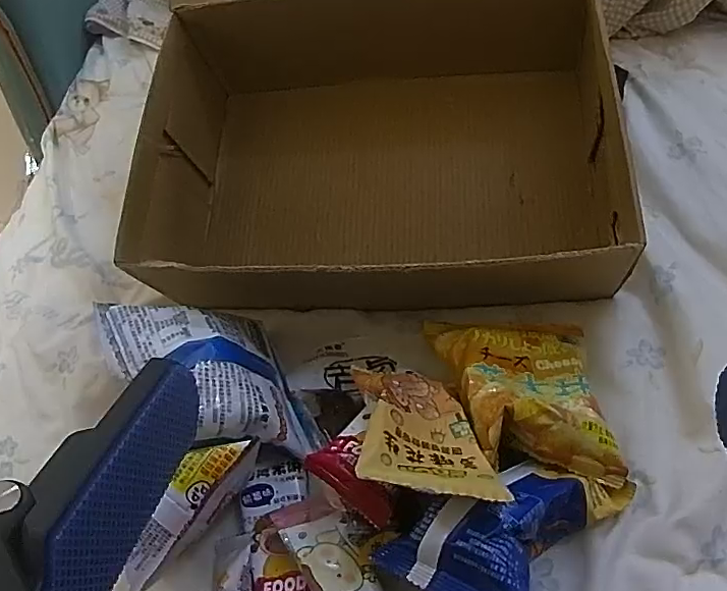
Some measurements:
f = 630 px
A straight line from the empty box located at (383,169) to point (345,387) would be 6.3 inches long.
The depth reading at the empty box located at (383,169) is 16.8 inches.
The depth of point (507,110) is 16.6 inches.
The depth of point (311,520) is 11.1 inches.
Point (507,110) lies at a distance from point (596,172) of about 3.3 inches.
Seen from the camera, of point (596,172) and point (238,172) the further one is point (238,172).
